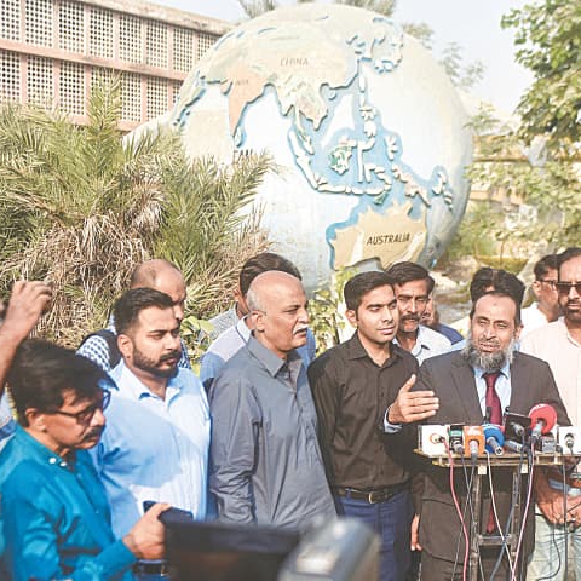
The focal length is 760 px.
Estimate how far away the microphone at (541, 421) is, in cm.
296.3
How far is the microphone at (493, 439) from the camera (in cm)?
295.5
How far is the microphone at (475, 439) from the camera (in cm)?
289.6
